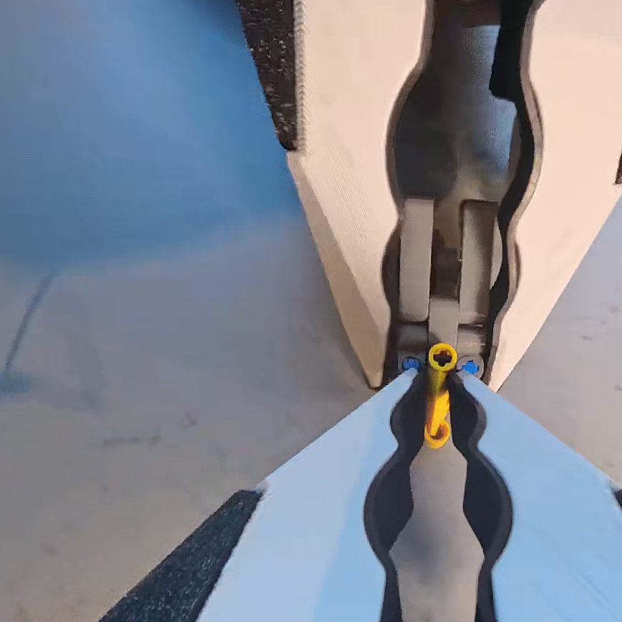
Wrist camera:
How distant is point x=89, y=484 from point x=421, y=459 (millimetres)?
approx. 90 mm
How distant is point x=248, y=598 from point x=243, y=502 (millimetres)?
approx. 21 mm
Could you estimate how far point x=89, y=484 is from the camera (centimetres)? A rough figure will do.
approx. 17 cm
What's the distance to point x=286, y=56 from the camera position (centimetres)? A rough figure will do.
approx. 13 cm
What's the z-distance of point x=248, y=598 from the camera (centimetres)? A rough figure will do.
approx. 7 cm
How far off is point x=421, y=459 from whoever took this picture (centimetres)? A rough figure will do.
approx. 16 cm
